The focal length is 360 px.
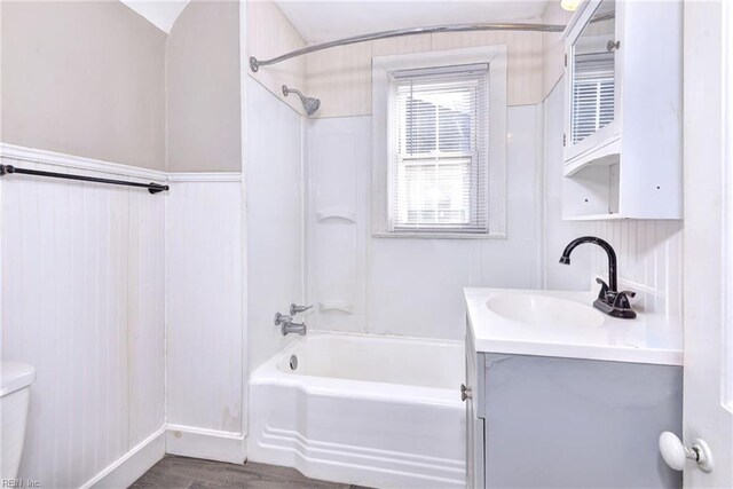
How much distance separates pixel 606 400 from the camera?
33.2 inches

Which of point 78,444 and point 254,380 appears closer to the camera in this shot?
point 78,444

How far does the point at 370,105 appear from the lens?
239 centimetres

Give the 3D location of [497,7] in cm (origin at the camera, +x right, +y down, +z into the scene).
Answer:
(77, -139, 210)

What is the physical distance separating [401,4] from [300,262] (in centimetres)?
170

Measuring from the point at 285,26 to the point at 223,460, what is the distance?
247cm

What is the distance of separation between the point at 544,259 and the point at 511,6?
1.50m

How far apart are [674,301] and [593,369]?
346mm

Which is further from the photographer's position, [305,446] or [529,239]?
[529,239]

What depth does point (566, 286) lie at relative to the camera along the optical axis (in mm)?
1839

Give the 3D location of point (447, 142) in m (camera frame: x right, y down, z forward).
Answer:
(0.52, -0.65, 2.28)

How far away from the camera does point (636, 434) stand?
828 mm

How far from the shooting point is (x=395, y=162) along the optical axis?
236 centimetres

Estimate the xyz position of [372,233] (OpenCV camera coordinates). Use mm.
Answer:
(42, -77, 2398)

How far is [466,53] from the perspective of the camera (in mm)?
2229

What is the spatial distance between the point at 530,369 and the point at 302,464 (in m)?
1.32

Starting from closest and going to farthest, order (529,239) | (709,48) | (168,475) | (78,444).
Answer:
(709,48) < (78,444) < (168,475) < (529,239)

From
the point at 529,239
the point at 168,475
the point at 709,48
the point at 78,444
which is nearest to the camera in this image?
the point at 709,48

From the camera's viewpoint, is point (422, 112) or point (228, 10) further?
point (422, 112)

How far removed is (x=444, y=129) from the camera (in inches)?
90.0

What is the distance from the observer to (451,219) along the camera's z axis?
2293 millimetres

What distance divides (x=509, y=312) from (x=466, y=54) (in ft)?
5.40

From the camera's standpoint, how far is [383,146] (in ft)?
7.74
